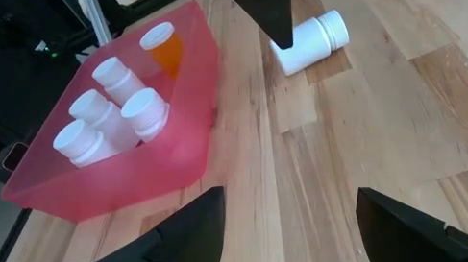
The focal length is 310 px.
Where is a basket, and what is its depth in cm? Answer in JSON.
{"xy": [184, 107], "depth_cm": 27.6}
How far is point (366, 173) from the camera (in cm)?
21.6
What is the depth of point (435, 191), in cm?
18.8
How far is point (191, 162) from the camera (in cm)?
27.1
